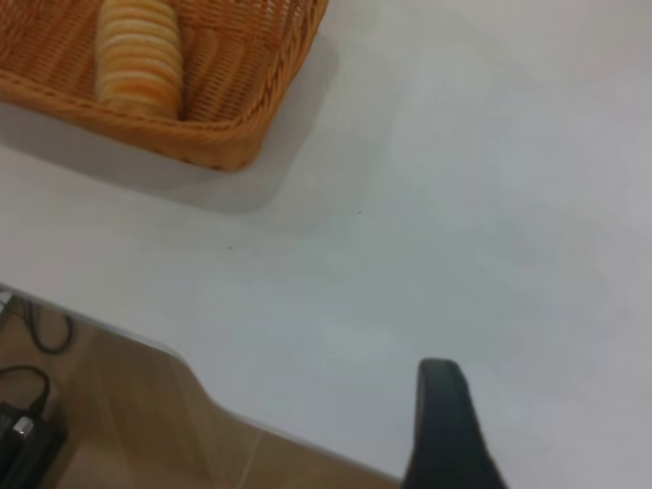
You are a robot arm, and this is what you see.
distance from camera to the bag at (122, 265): Not in the image.
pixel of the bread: (140, 57)
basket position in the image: (234, 143)
